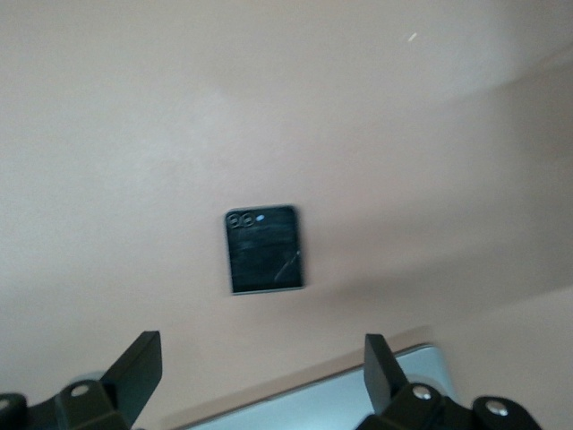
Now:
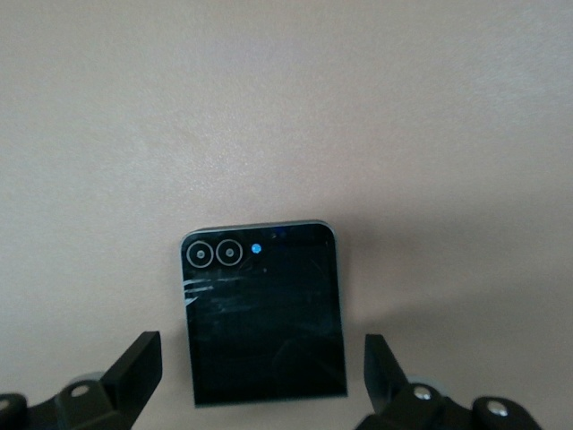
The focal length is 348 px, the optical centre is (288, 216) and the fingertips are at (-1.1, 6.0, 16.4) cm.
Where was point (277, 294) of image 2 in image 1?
[271, 240]
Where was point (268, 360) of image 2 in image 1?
[266, 272]
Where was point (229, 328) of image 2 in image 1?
[248, 256]
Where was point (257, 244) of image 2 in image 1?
[260, 215]
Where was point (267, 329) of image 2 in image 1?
[266, 257]
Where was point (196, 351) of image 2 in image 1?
[233, 267]
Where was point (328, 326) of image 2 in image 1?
[293, 255]
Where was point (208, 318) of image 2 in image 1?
[237, 251]
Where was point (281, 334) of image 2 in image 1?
[273, 259]
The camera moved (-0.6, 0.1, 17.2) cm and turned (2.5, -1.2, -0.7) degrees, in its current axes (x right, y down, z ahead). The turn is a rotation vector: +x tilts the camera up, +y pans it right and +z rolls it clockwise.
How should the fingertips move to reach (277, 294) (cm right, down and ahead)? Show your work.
In image 1: (271, 240)
Lens distortion: small
Without the rotation = (271, 240) rotated by (-2.5, 1.2, 0.7) degrees = (278, 255)
Disparity in y = 255 - 294 = -39 px
Pixels from centre = 255 - 216 = 39 px
Depth = (focal length · move down - pixels from centre · move ahead) / disparity = (348 · 0.1 - 39 · 17.2) / (-39) = (34.8 - 670.8) / (-39) = -636 / (-39) = 16.3 cm
Right of the camera = (x - centre x) · depth / focal length = (277 - 288) · 16.3 / 348 = -0.5 cm
Down from the camera = (y - centre y) · depth / focal length = (294 - 216) · 16.3 / 348 = 3.7 cm
From the fingertips = (right, down, depth) - fingertips = (-0.5, 3.7, 16.3) - (-1.1, 6.0, 16.4) = (0.6, -2.3, -0.1) cm
If I closed now, would that point be between the fingertips? no
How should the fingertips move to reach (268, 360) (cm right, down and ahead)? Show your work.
In image 1: (266, 272)
Lens distortion: small
Without the rotation = (266, 272) rotated by (-2.5, 1.2, 0.7) degrees = (272, 287)
Disparity in y = 287 - 360 = -73 px
Pixels from centre = 287 - 216 = 71 px
Depth = (focal length · move down - pixels from centre · move ahead) / disparity = (348 · 0.1 - 71 · 17.2) / (-73) = (34.8 - 1221.2) / (-73) = -1186.4 / (-73) = 16.3 cm
Right of the camera = (x - centre x) · depth / focal length = (268 - 288) · 16.3 / 348 = -0.9 cm
Down from the camera = (y - centre y) · depth / focal length = (360 - 216) · 16.3 / 348 = 6.7 cm
From the fingertips = (right, down, depth) - fingertips = (-0.9, 6.7, 16.3) - (-1.1, 6.0, 16.4) = (0.2, 0.7, -0.1) cm
If I closed now, would that point be between the fingertips? yes
